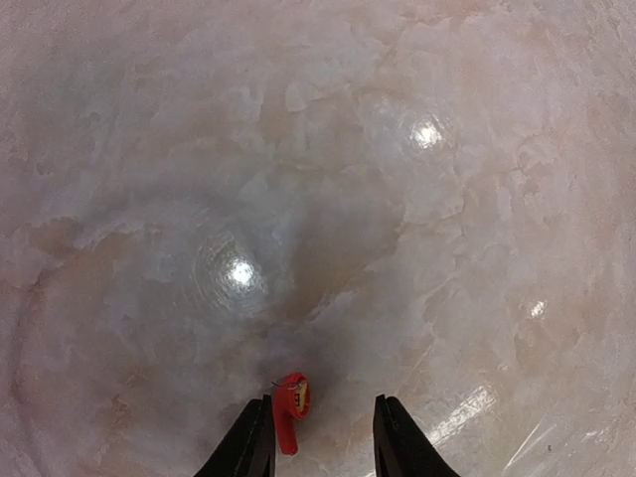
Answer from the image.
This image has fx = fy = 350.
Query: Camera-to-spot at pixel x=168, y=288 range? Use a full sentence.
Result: The picture puts the spot at pixel x=168, y=288 at a depth of 11.4 cm.
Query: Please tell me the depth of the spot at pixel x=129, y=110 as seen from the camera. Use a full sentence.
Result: From the look of it, the spot at pixel x=129, y=110 is 11.8 cm from the camera.
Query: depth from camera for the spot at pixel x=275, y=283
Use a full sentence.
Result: The picture puts the spot at pixel x=275, y=283 at a depth of 11.7 cm.
